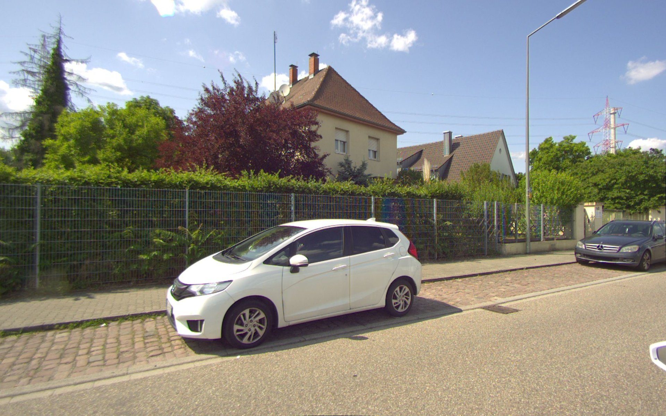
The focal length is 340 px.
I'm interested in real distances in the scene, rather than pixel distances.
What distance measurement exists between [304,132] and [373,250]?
384 inches

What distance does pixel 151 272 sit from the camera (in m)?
7.22

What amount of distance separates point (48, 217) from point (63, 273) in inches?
42.9

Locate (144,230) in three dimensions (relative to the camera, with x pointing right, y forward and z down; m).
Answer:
(-4.13, 7.37, 0.41)

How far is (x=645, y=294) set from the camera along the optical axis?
6657 mm

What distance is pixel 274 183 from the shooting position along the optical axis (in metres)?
8.96

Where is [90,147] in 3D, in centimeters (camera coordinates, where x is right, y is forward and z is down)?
(-1316, 1836, -324)

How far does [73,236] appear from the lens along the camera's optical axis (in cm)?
699

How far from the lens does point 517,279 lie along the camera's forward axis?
8189mm

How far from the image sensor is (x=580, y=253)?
427 inches

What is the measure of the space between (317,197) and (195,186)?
336 centimetres

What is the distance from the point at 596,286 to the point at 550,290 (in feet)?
4.07

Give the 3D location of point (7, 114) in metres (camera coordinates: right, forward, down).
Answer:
(-24.98, 26.02, -7.01)

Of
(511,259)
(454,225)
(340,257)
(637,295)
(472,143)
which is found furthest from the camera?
(472,143)

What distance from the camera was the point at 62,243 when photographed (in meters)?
6.84

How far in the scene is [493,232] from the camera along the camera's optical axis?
12792 mm

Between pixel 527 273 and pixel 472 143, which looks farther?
pixel 472 143

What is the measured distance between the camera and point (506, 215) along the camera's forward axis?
13.5 meters

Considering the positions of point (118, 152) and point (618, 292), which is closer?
point (618, 292)

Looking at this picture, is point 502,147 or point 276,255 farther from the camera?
point 502,147

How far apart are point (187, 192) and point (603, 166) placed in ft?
87.3

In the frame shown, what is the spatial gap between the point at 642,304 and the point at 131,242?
967 centimetres

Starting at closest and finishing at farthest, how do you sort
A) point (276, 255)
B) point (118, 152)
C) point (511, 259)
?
point (276, 255), point (511, 259), point (118, 152)
